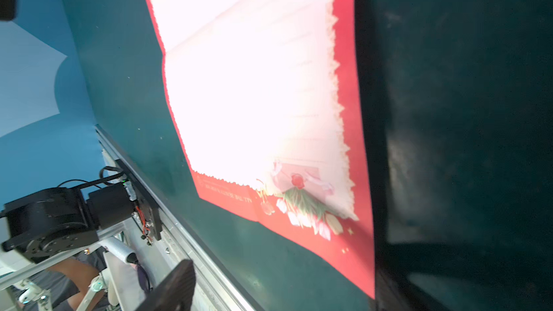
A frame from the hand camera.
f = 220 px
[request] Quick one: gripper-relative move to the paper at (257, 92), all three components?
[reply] Left: 0.008 m; up: 0.060 m; forward: 0.049 m.
